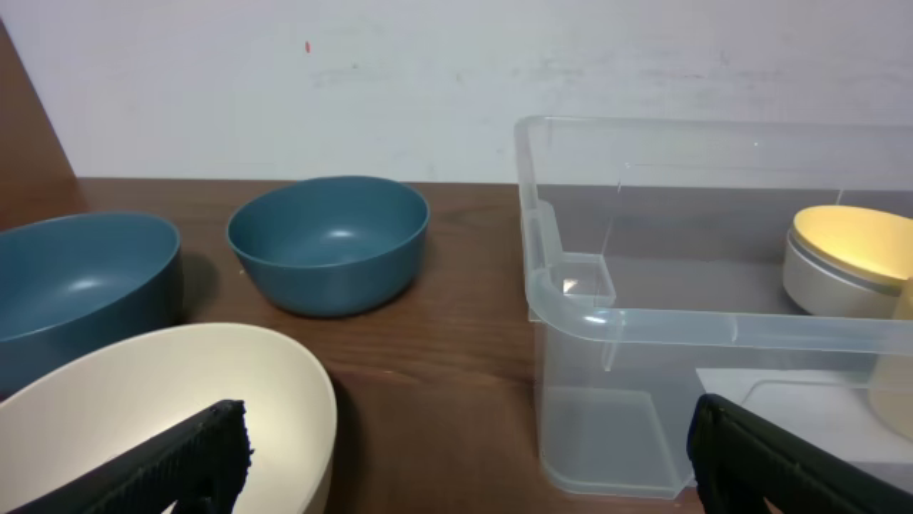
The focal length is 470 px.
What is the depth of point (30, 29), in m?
0.54
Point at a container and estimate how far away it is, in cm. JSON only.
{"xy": [661, 200], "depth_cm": 40.8}
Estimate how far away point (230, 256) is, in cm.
45.6
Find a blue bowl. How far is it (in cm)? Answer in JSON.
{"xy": [328, 234], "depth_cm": 46.9}
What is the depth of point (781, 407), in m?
0.19
